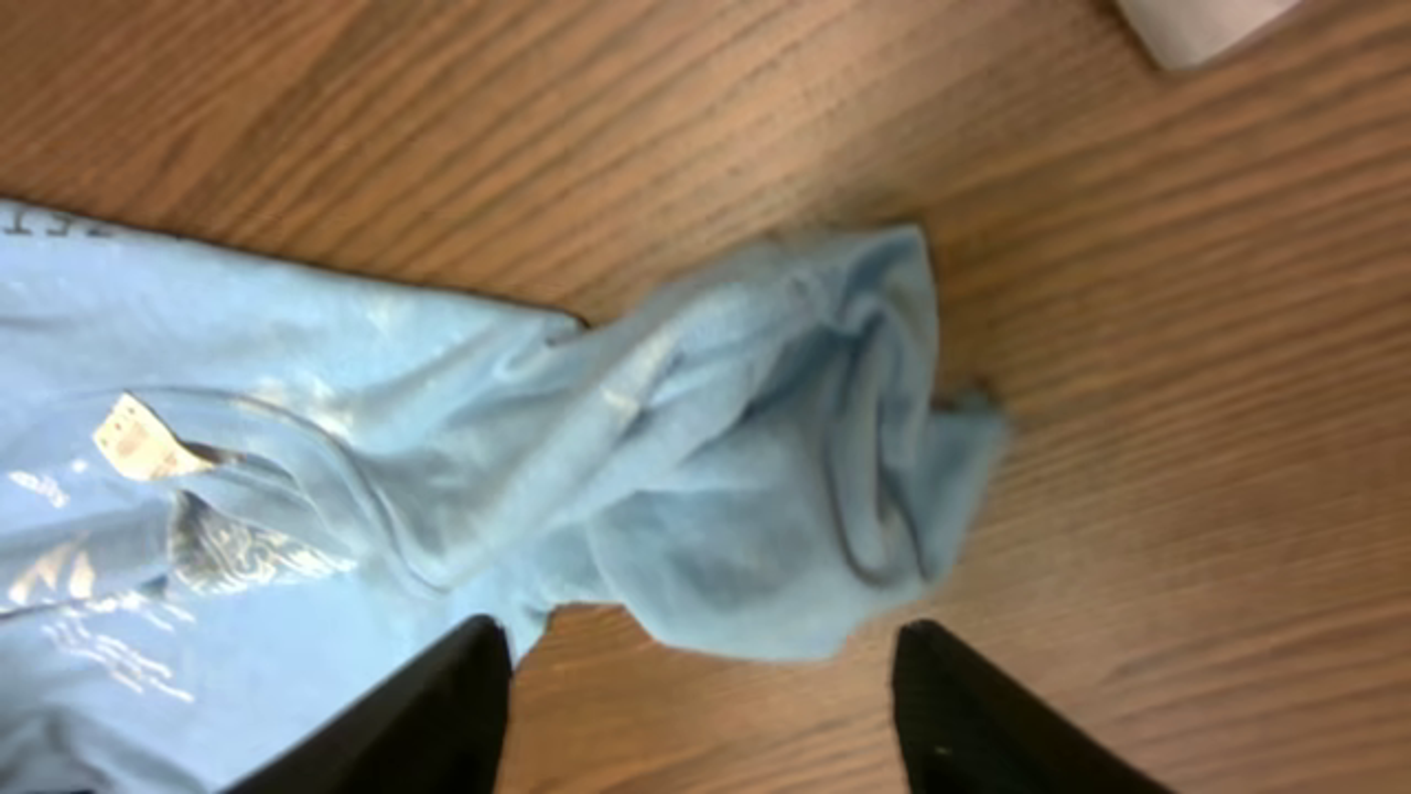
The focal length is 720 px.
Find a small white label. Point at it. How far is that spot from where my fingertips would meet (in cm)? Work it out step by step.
Where the fingertips would meet: at (697, 656), depth ≈ 9.5 cm
Small white label: at (135, 440), depth ≈ 28.6 cm
Forward = object depth - fingertip depth = 28.6 - 9.5 = 19.1 cm
Right of the fingertips ≈ -22.8 cm
Down from the fingertips ≈ -1.6 cm
Straight-line distance = √(forward² + right² + down²) = √(19.1² + (-22.8)² + (-1.6)²) = 29.8 cm
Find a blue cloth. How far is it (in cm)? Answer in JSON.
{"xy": [693, 462], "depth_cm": 22.1}
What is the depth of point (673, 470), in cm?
22.4
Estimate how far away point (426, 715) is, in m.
0.07
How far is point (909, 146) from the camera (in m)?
0.19
